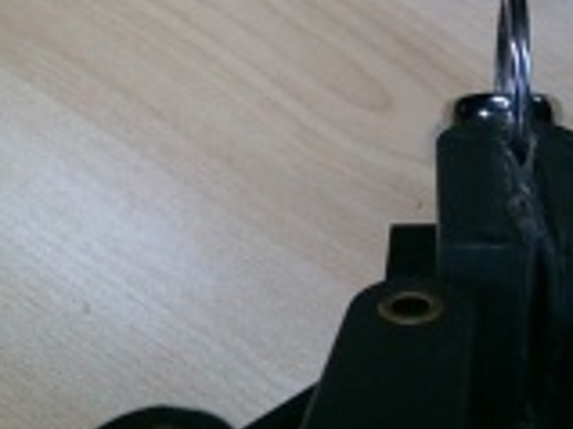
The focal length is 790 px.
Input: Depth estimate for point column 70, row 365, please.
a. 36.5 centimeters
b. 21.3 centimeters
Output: b.
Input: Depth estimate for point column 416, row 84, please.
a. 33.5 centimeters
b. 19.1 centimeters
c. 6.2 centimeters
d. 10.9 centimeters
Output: b.
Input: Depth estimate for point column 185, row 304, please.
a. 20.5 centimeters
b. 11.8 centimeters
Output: a.
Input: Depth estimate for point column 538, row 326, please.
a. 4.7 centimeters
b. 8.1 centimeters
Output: b.
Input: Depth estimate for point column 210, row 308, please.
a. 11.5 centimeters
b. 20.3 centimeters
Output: b.
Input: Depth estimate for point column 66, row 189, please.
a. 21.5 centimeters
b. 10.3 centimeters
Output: a.
